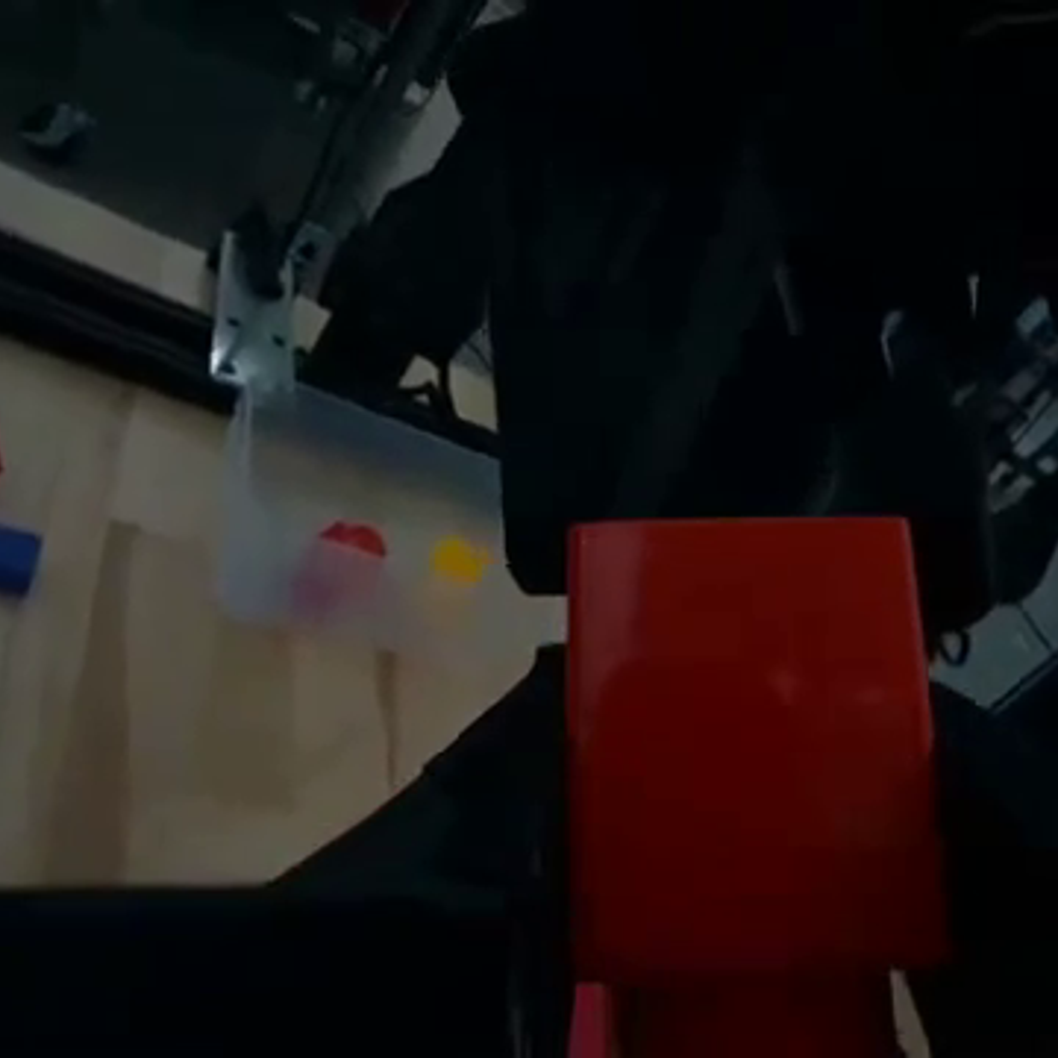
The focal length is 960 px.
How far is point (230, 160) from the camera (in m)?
2.746
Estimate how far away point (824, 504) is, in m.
0.152
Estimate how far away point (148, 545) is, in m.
0.462
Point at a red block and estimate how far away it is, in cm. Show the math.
Pixel: (753, 836)
Endpoints: (741, 521), (760, 973)
Size in the image = sqrt((760 - 741)^2 + (973 - 521)^2) = 452 px
Actual size ≈ 3.9 cm
Distance from the camera = focal length * actual size / size in the image = 960 * 3.9 / 452 = 8.3 cm
